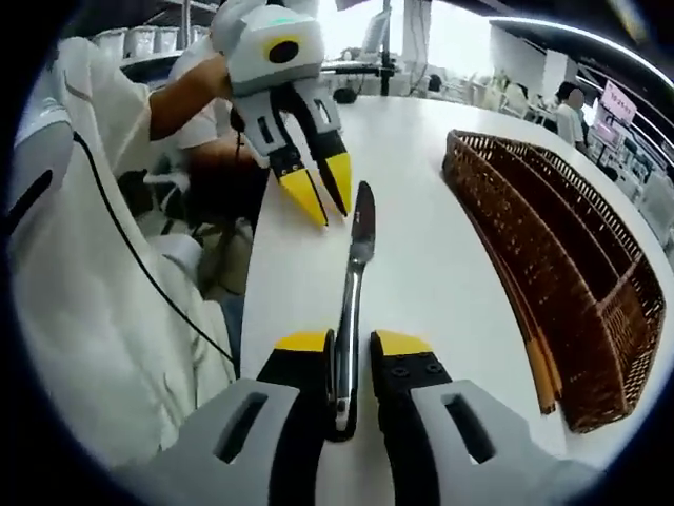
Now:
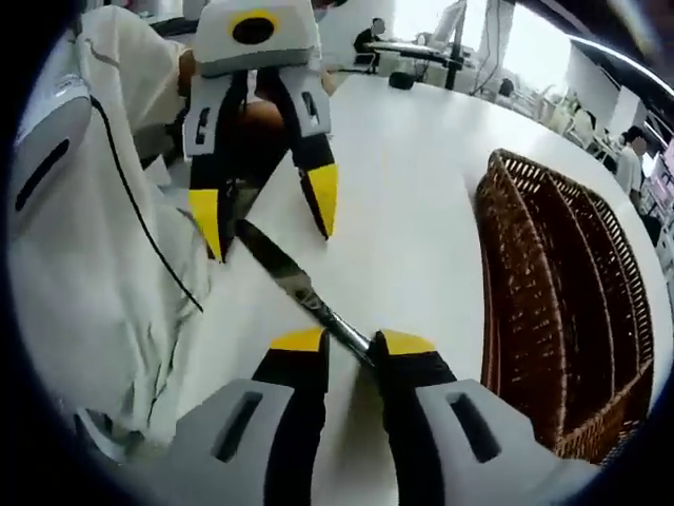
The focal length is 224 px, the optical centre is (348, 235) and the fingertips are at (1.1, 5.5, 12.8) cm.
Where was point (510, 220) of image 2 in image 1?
[479, 178]
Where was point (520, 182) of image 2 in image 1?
[476, 153]
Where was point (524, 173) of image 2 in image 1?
[477, 145]
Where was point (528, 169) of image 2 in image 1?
[478, 141]
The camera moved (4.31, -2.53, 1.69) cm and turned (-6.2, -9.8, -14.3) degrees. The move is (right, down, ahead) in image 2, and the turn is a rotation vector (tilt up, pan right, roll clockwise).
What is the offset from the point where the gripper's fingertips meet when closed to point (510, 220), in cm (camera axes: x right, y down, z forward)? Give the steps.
In image 1: (479, 178)
Lens distortion: large, but it has little effect on this depth
Without the rotation = (479, 178) rotated by (6.2, 9.8, 14.3) degrees = (557, 188)
Shift in x = 557 - 510 = 47 px
Pixels from centre = 557 - 348 = 209 px
Depth = (focal length · move right - pixels from centre · move ahead) / shift = (224 · 4.31 - 209 · 1.69) / 47 = (965.44 - 353.21) / 47 = 612.23 / 47 = 13.0 cm
Right of the camera ≈ 11.6 cm
Down from the camera ≈ -1.0 cm
Offset = (right, down, depth) - fingertips = (11.6, -1.0, 13.0) - (1.1, 5.5, 12.8) = (10.5, -6.5, 0.2) cm
If I closed now, would that point be between the fingertips? no
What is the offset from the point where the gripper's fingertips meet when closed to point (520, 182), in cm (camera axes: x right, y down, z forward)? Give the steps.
In image 1: (476, 153)
Lens distortion: too large to triangulate
Depth by eye ≈ 19.5 cm
Right of the camera ≈ 19.7 cm
Down from the camera ≈ -6.0 cm
Offset = (right, down, depth) - fingertips = (19.7, -6.0, 19.5) - (1.1, 5.5, 12.8) = (18.6, -11.5, 6.7) cm
If I closed now, would that point be between the fingertips? no
